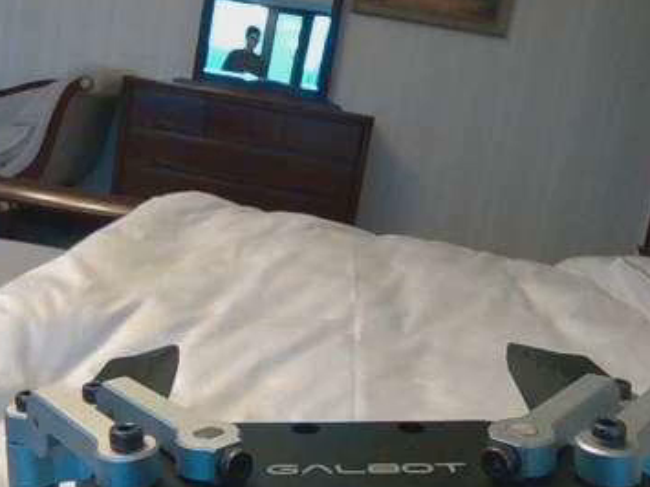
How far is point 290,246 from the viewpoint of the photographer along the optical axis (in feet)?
4.757

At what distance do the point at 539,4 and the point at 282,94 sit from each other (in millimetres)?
1385

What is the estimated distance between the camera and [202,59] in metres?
3.636

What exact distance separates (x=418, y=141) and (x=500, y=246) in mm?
708

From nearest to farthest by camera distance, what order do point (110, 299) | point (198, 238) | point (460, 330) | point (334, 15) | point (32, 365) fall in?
point (32, 365), point (110, 299), point (460, 330), point (198, 238), point (334, 15)

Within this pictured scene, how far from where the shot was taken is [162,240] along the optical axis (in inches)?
54.28

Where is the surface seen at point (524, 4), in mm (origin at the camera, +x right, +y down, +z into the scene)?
(1015, -1221, 3632)

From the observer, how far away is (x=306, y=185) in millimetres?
3340

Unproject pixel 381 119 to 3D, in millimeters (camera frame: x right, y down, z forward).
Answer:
(292, -648, 3748)

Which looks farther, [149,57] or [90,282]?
[149,57]

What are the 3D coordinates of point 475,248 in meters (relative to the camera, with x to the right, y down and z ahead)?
(0.790, 0.018, 3.866)

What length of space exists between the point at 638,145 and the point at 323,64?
1690 millimetres

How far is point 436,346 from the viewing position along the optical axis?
104.1 cm

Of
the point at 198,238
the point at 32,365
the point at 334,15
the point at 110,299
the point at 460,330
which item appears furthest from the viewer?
the point at 334,15

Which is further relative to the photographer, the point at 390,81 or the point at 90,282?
the point at 390,81

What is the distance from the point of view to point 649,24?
3652 millimetres

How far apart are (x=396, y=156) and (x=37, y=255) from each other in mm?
2381

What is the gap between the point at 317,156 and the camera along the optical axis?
331.2cm

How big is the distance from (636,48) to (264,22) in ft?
6.262

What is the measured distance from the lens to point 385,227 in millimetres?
3860

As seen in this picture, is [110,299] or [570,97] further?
[570,97]

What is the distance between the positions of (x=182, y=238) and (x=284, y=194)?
6.305ft

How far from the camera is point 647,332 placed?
1273 millimetres
